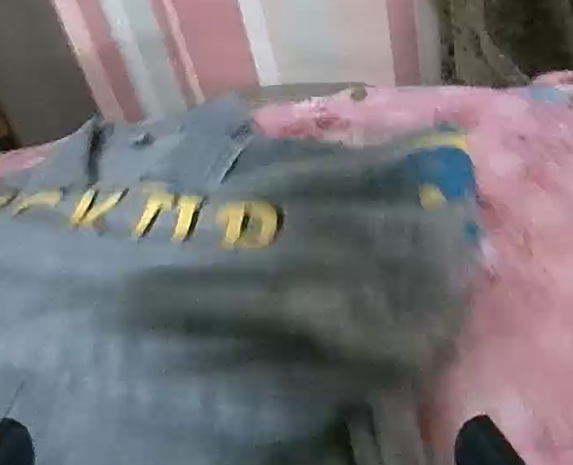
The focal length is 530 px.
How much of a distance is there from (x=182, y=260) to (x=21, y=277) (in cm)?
11.9

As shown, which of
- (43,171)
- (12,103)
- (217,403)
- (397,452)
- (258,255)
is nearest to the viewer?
(397,452)

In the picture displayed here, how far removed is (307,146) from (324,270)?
0.362ft

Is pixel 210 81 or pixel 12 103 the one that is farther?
pixel 210 81

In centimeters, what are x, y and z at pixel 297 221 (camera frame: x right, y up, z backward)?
(0.6, 0.6, -28.5)

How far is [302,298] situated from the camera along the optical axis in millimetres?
257

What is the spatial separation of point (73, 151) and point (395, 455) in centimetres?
35.5

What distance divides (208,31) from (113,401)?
0.76 m

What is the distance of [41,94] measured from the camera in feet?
2.59

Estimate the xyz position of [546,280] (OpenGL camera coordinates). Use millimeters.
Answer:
(133, -23, -249)

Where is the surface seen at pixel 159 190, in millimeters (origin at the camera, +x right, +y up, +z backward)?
(-78, 26, -323)

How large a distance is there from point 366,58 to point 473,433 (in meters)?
0.85

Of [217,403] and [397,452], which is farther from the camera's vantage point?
[217,403]

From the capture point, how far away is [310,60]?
891mm

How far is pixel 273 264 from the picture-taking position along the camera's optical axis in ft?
0.91

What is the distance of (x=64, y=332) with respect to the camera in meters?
0.28

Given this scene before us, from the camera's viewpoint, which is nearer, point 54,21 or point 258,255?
point 258,255

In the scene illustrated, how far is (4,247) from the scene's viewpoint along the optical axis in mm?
323

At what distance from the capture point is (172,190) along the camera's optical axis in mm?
322

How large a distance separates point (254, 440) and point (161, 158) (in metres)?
0.23

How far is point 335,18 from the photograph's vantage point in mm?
834

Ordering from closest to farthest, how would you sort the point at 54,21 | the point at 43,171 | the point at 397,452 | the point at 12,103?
the point at 397,452
the point at 43,171
the point at 12,103
the point at 54,21

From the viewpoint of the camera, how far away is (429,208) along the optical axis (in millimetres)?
253
